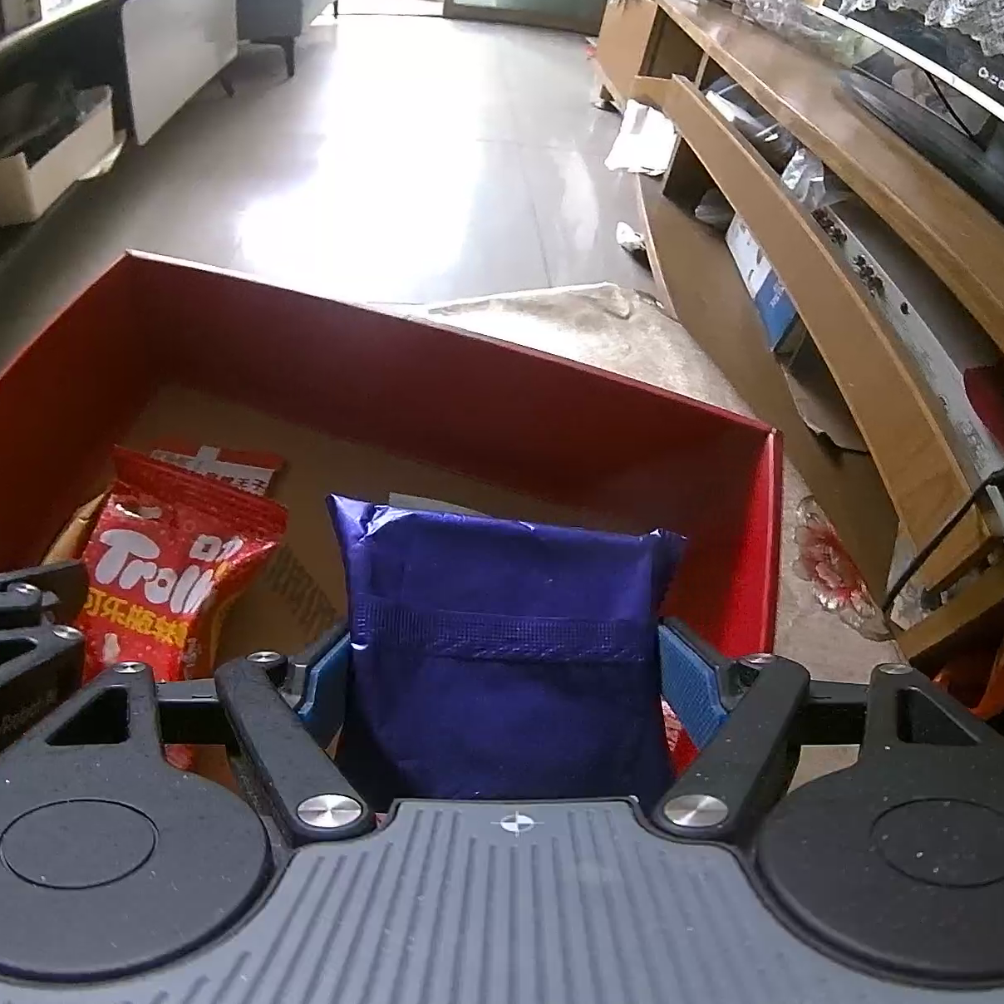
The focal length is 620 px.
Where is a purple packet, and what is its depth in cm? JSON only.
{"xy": [509, 588], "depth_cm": 12.1}
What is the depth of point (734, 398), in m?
0.317
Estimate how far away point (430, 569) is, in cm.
12.2
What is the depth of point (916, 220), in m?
0.284
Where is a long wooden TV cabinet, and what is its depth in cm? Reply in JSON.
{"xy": [851, 215], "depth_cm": 42.2}
